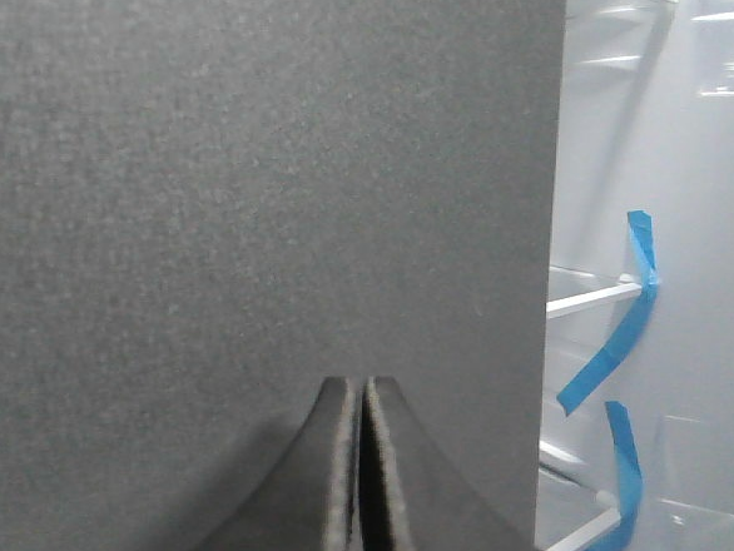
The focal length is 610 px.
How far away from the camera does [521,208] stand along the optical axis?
8.31 inches

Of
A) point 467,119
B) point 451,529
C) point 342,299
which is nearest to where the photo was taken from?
point 451,529

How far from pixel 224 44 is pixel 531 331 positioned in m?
0.158

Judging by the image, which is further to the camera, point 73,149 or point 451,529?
point 73,149

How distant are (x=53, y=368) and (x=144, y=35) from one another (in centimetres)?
6.4

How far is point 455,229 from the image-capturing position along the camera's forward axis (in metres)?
0.188

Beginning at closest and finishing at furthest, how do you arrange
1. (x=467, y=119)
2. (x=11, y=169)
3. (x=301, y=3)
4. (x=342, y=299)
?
(x=11, y=169)
(x=301, y=3)
(x=342, y=299)
(x=467, y=119)

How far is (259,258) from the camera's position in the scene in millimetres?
138

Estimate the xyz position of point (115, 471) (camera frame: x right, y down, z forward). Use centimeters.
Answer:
(-5.1, 4.0, 12.8)

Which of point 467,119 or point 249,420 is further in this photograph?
point 467,119

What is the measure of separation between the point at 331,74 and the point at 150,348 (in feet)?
0.243

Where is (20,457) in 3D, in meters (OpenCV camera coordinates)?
(-0.063, 0.033, 0.114)

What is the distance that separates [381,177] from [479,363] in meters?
0.086

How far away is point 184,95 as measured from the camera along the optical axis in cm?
12.0

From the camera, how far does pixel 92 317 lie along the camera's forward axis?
0.116 meters

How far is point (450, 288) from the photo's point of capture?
19.1 centimetres

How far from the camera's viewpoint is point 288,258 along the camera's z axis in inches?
5.63

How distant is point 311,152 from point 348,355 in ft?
0.181

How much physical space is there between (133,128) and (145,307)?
3.5 centimetres

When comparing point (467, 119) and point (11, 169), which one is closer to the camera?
point (11, 169)

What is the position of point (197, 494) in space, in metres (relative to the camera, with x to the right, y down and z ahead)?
(-0.038, 0.049, 0.142)

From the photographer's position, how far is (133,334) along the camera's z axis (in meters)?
0.122

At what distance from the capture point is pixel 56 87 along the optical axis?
0.106 meters
